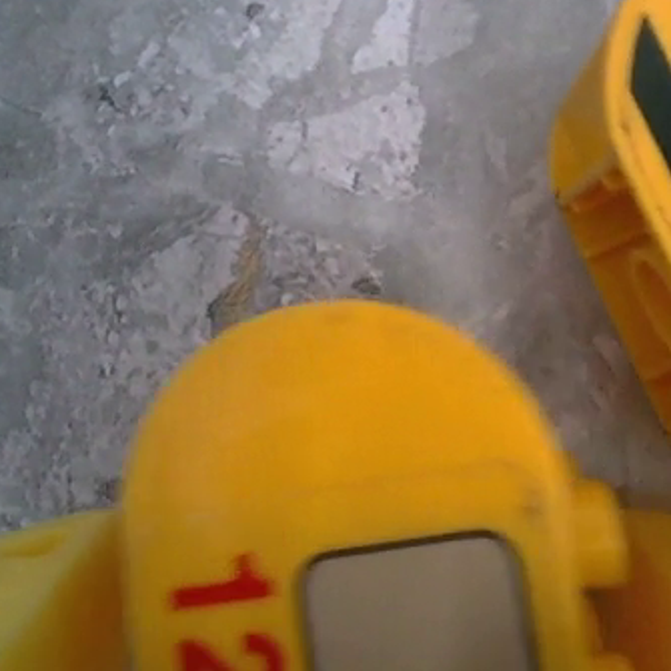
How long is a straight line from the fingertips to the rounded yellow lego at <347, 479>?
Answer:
1.2in
